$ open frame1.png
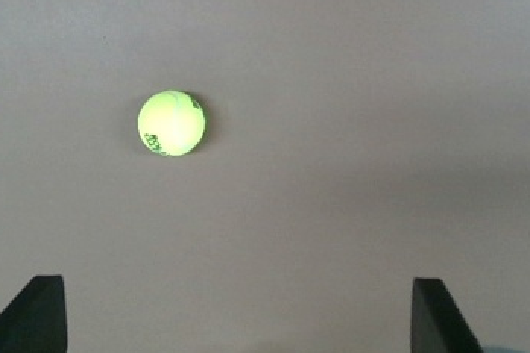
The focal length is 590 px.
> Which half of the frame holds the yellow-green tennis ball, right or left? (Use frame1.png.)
Left
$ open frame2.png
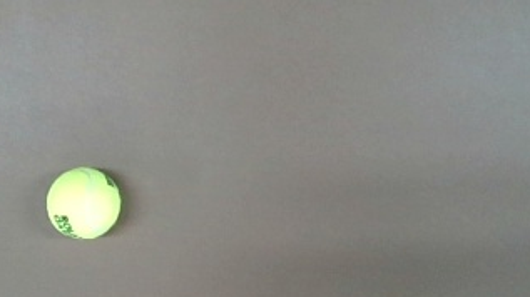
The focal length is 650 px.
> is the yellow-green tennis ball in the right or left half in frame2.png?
Left
